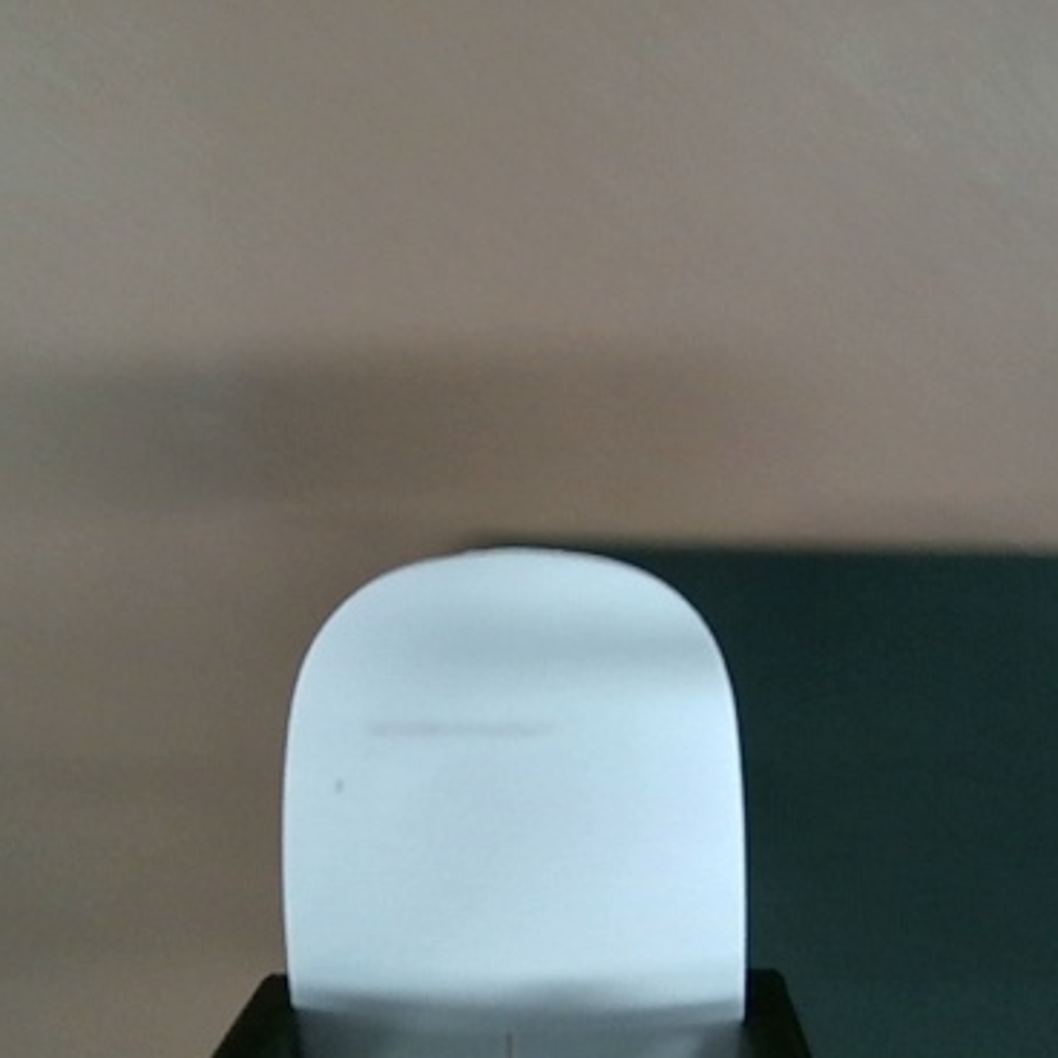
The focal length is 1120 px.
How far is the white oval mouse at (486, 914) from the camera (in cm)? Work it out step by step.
Real size ≈ 6.1 cm
Edge pixels: (286, 914), (743, 914)
Size in the image = 743 - 286 = 457 px
Depth = focal length * real size / size in the image = 1120 * 6.1 / 457 = 14.9 cm
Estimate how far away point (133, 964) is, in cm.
28.7
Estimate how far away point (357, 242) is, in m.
0.225
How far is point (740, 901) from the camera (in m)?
0.147
